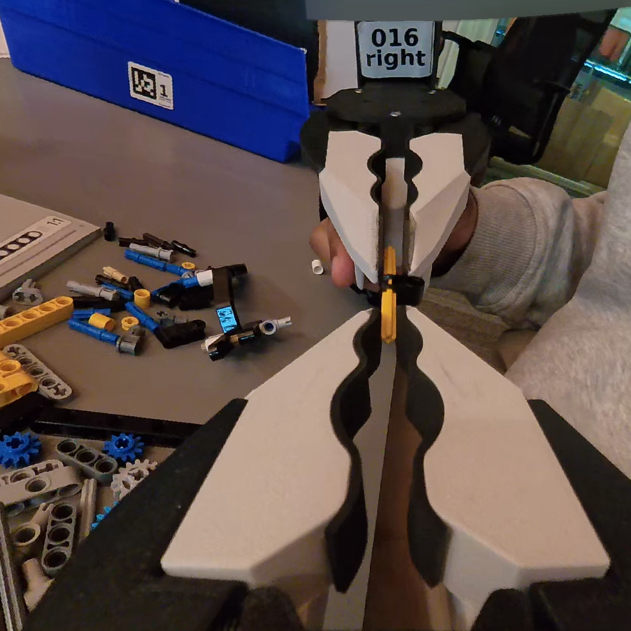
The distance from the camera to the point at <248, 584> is 6.2 centimeters.
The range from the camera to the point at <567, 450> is 7.5 centimeters.
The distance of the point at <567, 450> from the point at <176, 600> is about 6.6 centimeters.
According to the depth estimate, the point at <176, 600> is 6.2 centimeters from the camera.
